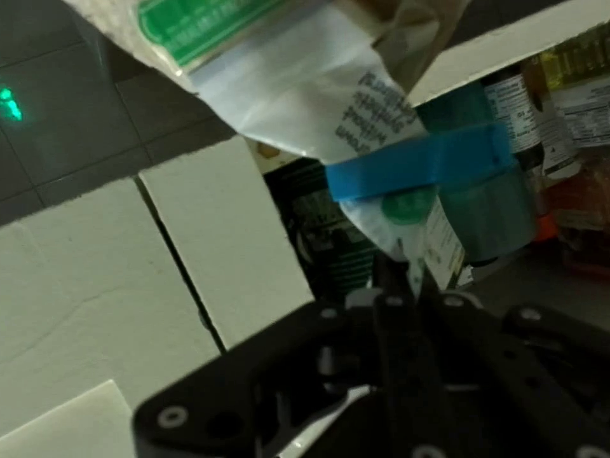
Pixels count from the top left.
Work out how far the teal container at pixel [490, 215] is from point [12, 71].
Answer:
Around 44.2 centimetres, point to point.
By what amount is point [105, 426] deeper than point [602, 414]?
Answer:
My estimate is 8.9 centimetres.
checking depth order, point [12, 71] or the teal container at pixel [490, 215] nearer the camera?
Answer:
The teal container at pixel [490, 215], I think.
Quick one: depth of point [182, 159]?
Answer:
Approximately 19.0 centimetres.
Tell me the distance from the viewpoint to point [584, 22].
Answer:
Close to 27.4 centimetres.
